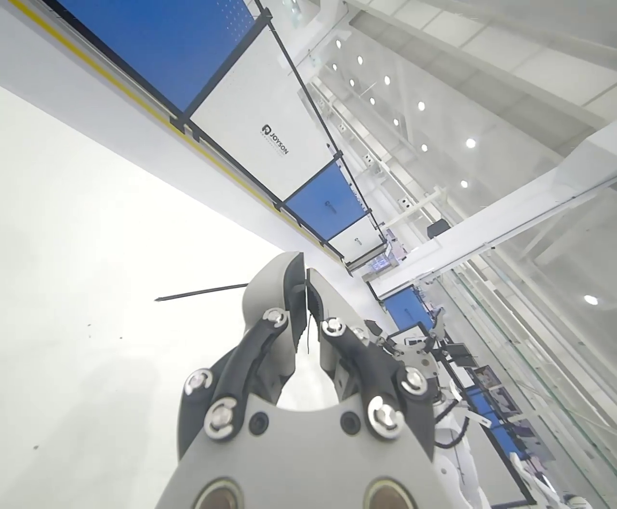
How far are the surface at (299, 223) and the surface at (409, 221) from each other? About 2.870m apart.
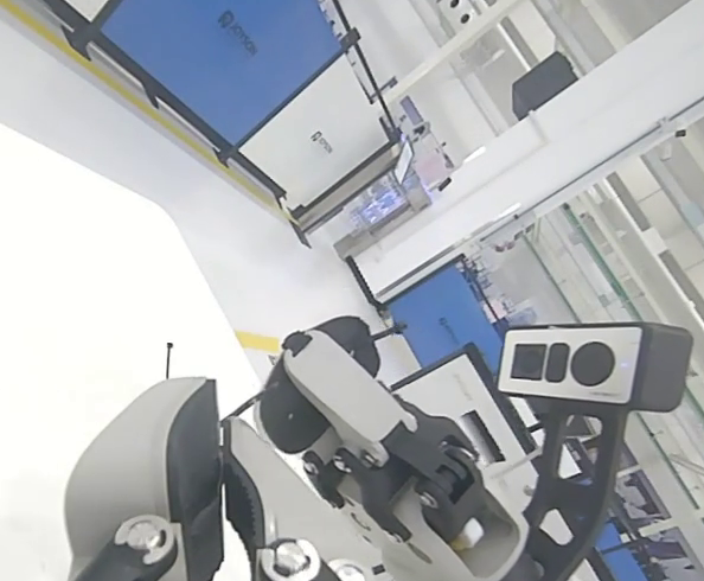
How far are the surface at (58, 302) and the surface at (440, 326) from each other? About 3.729m apart.
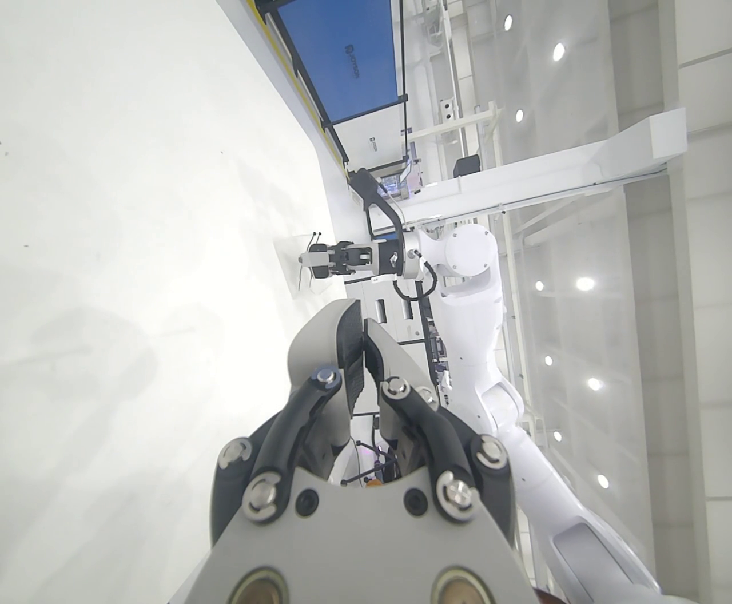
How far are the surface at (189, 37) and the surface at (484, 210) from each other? About 3.338m apart.
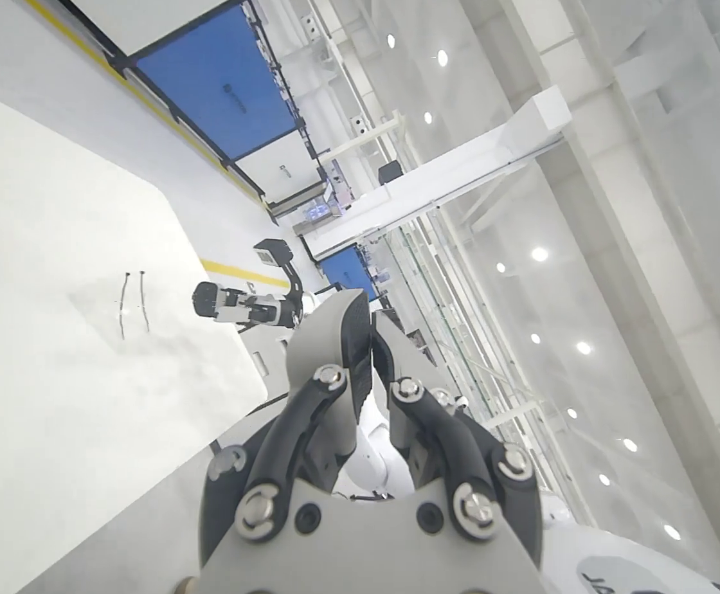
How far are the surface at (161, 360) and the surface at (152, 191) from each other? About 0.418m apart.
